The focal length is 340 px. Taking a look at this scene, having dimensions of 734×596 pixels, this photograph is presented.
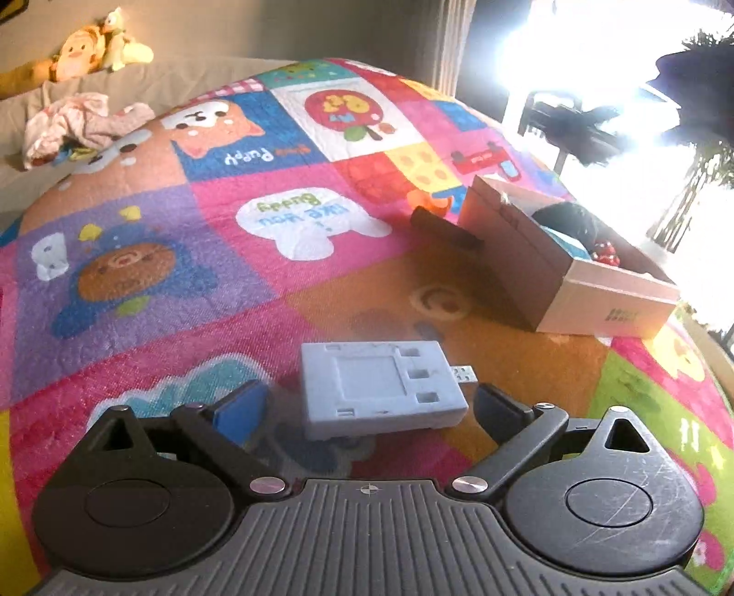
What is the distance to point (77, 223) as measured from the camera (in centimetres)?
22.0

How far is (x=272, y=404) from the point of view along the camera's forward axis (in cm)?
15.5

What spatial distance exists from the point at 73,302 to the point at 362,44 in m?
1.413

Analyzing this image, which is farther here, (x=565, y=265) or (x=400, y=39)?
(x=400, y=39)

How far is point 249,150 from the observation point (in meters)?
0.373

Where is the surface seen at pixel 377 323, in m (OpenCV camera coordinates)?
(0.007, 0.013, 0.219)

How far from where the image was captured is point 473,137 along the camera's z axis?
1.852 ft

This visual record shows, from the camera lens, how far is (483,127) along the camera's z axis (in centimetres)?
59.0

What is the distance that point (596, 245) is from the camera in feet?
1.090

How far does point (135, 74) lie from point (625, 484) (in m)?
1.427

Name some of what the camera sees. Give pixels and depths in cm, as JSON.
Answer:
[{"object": "dark brown bar", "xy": [442, 227], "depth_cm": 34.7}, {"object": "pale grey-blue adapter", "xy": [380, 389], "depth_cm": 13.3}, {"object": "patchwork mat", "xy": [229, 257], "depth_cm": 25.0}, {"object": "open cardboard box", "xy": [609, 311], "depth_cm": 23.1}]

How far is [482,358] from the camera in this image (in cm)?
20.9

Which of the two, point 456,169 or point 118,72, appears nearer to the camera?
point 456,169

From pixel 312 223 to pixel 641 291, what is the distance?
313 millimetres

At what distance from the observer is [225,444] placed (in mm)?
75

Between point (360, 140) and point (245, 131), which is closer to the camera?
point (245, 131)

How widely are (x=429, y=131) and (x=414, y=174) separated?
12.5 centimetres

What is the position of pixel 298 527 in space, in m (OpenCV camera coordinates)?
(-0.011, 0.037, 0.047)
